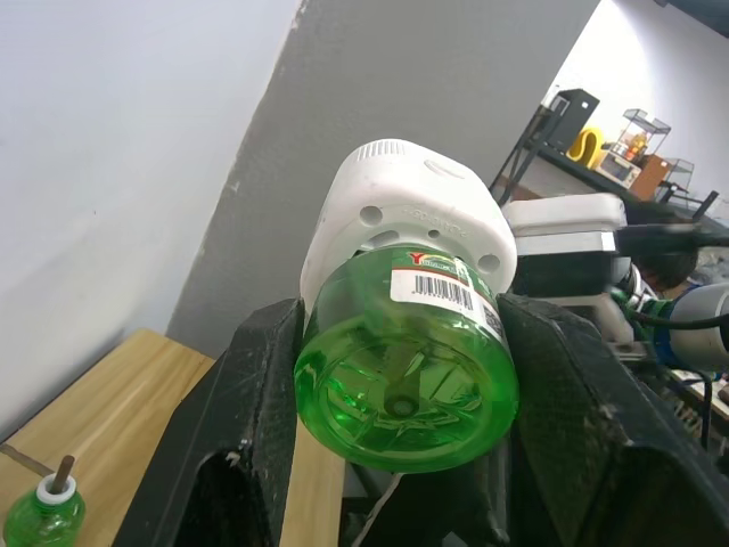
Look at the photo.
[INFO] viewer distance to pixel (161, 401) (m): 0.474
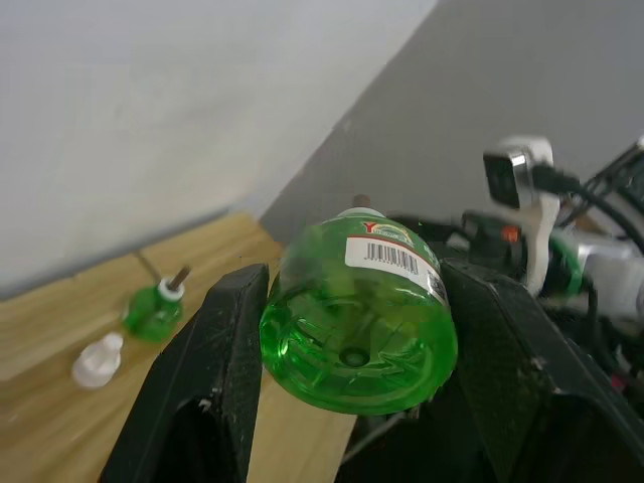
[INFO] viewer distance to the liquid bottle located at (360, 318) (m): 0.083
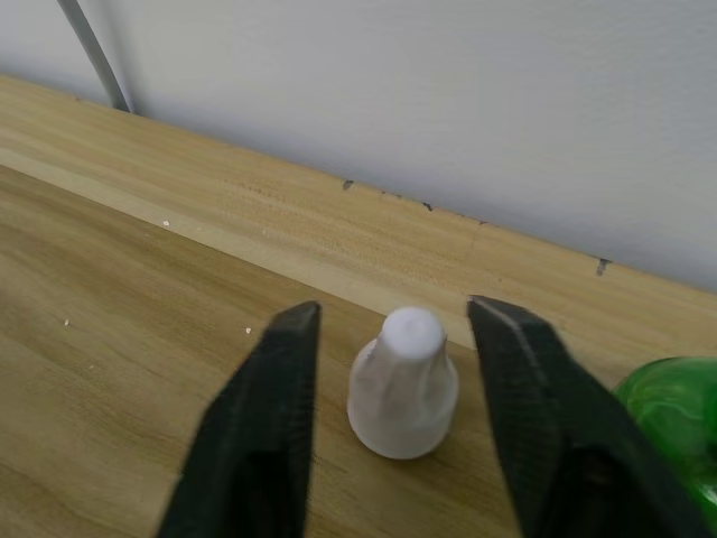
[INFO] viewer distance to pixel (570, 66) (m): 0.154
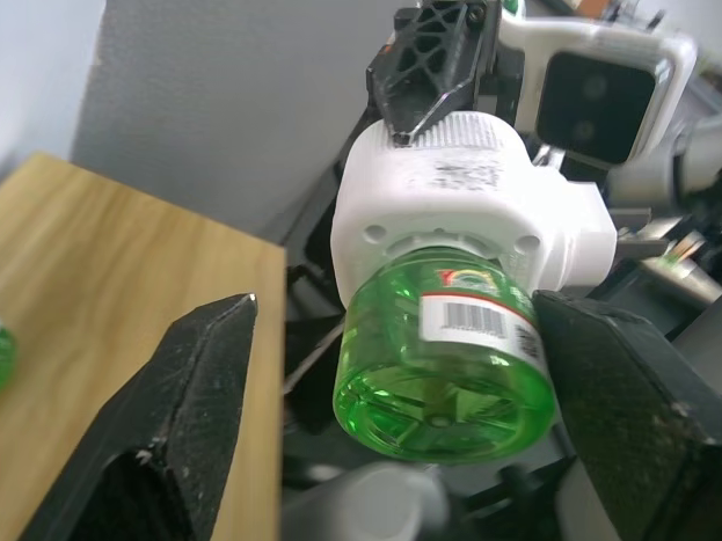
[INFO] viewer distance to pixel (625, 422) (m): 0.069
